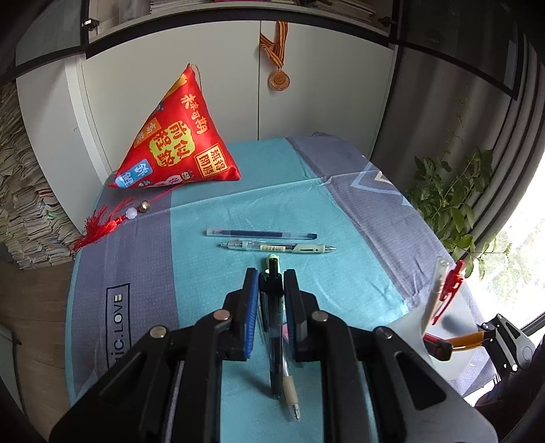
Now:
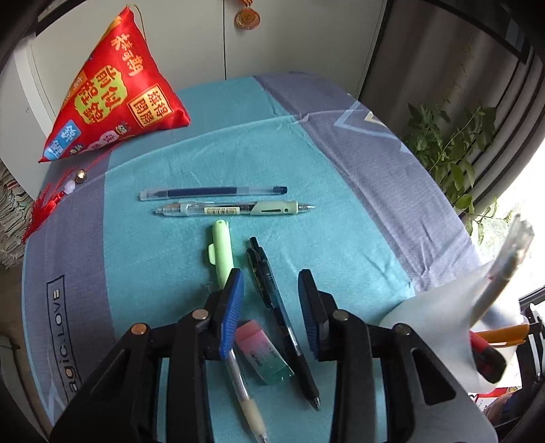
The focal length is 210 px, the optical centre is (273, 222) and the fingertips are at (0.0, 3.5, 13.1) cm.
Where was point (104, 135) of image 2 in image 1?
[171, 177]
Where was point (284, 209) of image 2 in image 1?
[315, 249]
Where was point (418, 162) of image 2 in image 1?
[417, 212]
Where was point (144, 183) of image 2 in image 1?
[207, 222]
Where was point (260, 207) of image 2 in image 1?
[299, 247]
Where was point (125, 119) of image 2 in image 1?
[191, 168]
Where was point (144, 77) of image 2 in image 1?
[208, 136]
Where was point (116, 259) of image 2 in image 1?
[185, 276]
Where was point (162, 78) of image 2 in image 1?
[219, 137]
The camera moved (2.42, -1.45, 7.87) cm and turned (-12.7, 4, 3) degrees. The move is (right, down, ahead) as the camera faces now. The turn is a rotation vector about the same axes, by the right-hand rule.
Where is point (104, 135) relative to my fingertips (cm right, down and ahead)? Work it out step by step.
In image 1: (171, 177)
Lens distortion: too large to triangulate
Depth ≈ 17.2 cm
Right of the camera ≈ -20.2 cm
Down from the camera ≈ -10.4 cm
Offset = (right, down, depth) - fingertips = (-20.2, -10.4, 17.2) - (0.0, 3.5, 13.1) = (-20.2, -13.9, 4.1) cm
Between the fingers? no
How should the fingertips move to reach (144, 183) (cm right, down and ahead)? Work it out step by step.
In image 1: (207, 222)
Lens distortion: too large to triangulate
Depth ≈ 18.7 cm
Right of the camera ≈ -13.6 cm
Down from the camera ≈ -4.1 cm
Offset = (right, down, depth) - fingertips = (-13.6, -4.1, 18.7) - (0.0, 3.5, 13.1) = (-13.6, -7.6, 5.6) cm
Between the fingers? no
